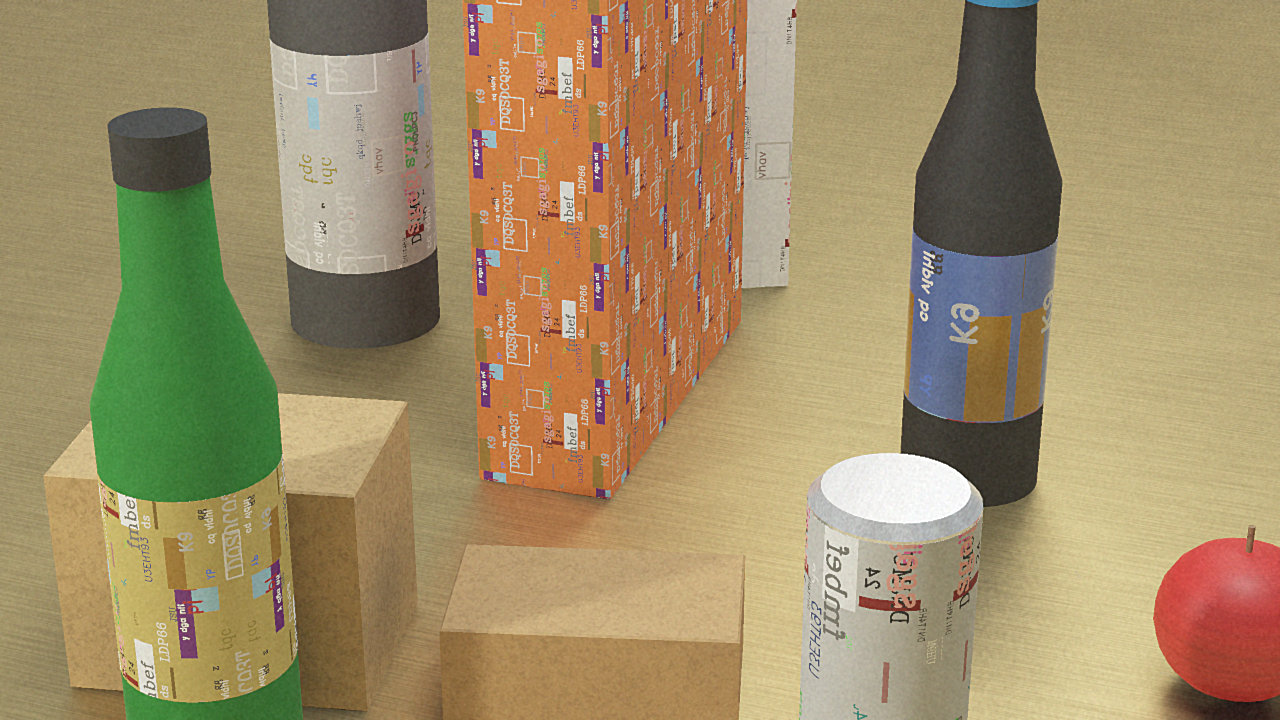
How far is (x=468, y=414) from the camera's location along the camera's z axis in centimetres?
100.3

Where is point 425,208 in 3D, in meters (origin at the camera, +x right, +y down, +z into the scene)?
(-0.106, -0.075, 1.064)

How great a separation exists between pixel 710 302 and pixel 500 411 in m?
0.155

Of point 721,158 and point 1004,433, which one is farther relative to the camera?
point 721,158

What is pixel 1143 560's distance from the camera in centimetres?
87.9

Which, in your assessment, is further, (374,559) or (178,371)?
(374,559)

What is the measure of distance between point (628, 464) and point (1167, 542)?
9.09 inches

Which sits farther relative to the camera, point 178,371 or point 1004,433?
point 1004,433

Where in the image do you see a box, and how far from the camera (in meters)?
(593, 635), 0.753 meters

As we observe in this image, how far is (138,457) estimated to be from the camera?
678 mm

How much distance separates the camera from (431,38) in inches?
61.81

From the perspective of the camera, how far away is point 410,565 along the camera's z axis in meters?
0.832

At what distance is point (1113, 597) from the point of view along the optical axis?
33.58 inches

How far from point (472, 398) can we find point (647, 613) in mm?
275

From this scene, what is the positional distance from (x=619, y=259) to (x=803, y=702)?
269 mm

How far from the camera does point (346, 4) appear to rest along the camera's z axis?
99.9 centimetres

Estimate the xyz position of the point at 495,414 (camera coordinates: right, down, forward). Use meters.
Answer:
(-0.062, 0.023, 0.927)

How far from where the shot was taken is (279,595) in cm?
71.9
